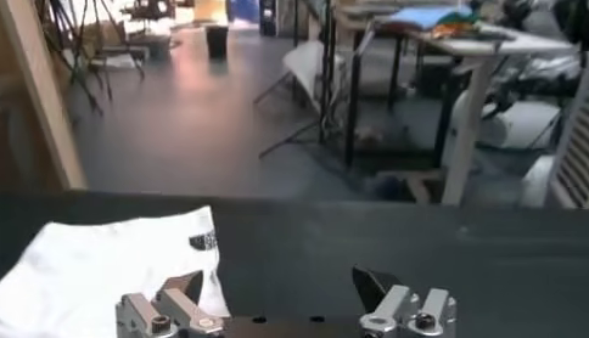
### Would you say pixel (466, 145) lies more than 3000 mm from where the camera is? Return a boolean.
false

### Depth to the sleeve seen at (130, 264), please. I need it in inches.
Close to 14 in.

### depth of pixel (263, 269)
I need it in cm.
That's 36 cm.

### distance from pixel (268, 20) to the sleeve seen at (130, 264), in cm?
Looks like 629 cm.

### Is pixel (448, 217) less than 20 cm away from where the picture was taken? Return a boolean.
false

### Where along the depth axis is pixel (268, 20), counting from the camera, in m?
Somewhere near 6.18 m.

